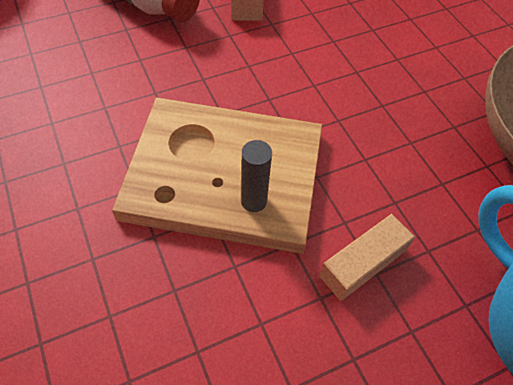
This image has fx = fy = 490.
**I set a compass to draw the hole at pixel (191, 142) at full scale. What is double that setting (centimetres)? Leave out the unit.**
3.1

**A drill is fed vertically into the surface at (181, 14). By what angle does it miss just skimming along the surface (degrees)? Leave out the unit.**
0

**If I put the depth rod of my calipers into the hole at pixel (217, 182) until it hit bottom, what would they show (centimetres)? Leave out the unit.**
0.8

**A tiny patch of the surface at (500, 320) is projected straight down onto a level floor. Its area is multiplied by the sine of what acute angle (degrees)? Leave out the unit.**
9

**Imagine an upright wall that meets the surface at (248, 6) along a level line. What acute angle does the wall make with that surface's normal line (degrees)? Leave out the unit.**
90

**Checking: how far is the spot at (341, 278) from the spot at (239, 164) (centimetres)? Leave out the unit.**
10.1

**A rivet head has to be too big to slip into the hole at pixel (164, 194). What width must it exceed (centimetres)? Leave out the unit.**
1.3

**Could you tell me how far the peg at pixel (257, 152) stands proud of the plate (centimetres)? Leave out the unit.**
5.1

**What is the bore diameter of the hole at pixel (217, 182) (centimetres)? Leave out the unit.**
0.7

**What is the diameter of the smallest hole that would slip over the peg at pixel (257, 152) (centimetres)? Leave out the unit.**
1.7

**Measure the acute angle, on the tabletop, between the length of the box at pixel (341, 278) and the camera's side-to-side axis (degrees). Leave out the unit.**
37

